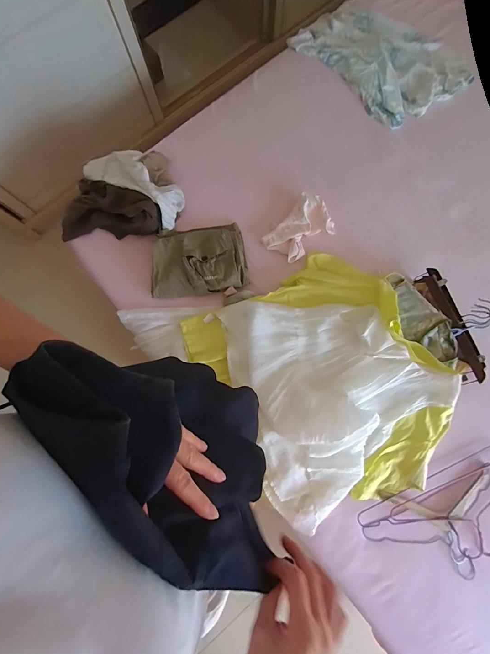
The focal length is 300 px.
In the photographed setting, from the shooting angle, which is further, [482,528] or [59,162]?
[59,162]

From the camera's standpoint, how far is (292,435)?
749mm

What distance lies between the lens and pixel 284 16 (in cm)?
144.2

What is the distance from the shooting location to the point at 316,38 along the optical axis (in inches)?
40.63

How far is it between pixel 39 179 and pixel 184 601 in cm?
155.4

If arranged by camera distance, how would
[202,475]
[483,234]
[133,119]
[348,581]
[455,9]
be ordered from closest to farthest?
1. [202,475]
2. [348,581]
3. [483,234]
4. [455,9]
5. [133,119]

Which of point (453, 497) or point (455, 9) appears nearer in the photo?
point (453, 497)

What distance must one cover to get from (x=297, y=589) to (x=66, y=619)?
225 millimetres

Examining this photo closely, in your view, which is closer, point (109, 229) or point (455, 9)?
point (109, 229)

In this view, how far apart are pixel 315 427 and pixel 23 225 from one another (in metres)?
1.507

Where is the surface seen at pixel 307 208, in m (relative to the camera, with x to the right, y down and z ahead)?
(0.187, -0.357, 0.900)

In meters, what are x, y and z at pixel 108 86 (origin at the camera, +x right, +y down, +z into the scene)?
(-0.542, -0.956, 1.193)

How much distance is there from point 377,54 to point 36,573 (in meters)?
1.443

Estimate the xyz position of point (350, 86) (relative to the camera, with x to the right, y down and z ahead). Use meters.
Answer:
(0.358, -0.815, 1.006)

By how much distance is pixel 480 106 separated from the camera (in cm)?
94.7

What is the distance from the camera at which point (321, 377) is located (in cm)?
80.7

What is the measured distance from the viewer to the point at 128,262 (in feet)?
3.291

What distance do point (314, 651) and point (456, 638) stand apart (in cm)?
80.8

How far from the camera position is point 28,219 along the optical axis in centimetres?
135.8

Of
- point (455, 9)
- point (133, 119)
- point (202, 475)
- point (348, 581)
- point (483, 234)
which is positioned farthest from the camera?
point (133, 119)

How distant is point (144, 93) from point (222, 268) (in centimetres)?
103.1

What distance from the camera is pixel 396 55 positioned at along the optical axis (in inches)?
39.39

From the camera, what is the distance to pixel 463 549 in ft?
2.512
